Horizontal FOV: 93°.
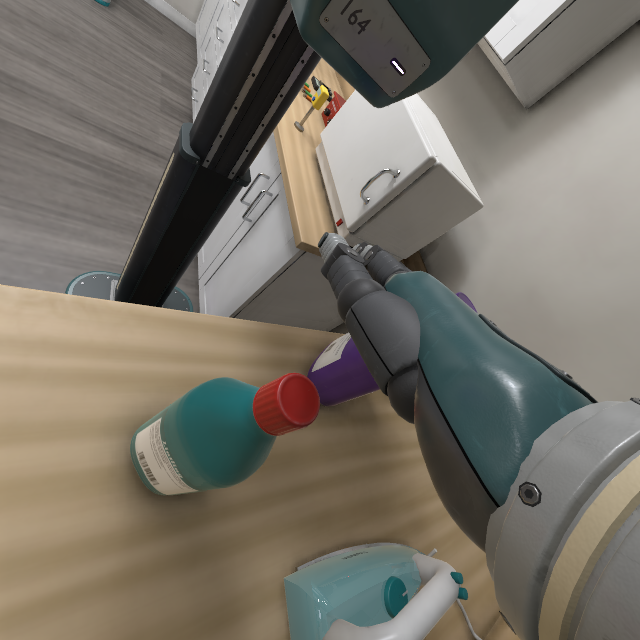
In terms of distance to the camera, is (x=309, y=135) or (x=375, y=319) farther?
(x=309, y=135)

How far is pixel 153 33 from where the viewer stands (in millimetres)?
2178

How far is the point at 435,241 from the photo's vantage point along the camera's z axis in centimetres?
111.3

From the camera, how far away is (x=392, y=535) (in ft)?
1.74

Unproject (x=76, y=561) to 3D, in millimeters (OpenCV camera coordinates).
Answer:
(-225, 223, 277)

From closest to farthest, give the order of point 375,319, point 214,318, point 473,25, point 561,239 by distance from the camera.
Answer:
point 375,319 → point 473,25 → point 214,318 → point 561,239

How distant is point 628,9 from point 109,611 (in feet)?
4.87

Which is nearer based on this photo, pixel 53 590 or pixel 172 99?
pixel 53 590

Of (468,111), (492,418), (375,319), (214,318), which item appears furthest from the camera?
(468,111)

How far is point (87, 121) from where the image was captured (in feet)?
4.98

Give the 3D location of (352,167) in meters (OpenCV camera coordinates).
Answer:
(0.094, -0.442, 0.869)

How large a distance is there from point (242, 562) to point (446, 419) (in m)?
0.41

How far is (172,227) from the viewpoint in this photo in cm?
72.8

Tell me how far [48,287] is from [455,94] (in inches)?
66.40

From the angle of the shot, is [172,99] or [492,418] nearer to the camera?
[492,418]

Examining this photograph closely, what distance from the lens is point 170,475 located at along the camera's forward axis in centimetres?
26.6

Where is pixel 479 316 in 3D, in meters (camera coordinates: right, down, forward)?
(0.056, -0.001, 0.105)

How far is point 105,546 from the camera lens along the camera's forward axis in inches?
11.55

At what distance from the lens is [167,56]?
2172 millimetres

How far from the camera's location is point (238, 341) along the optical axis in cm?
49.0

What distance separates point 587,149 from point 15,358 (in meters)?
1.26

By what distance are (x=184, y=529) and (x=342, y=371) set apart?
0.928ft

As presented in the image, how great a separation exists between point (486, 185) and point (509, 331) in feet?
1.62
